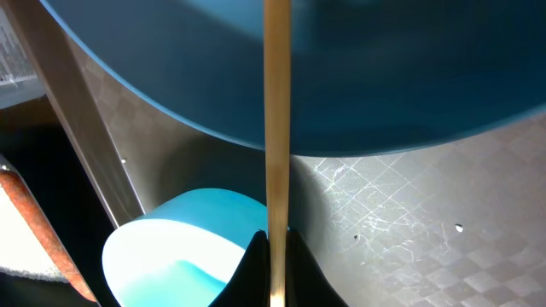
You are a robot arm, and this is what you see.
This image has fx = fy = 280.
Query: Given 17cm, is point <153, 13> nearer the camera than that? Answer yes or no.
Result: yes
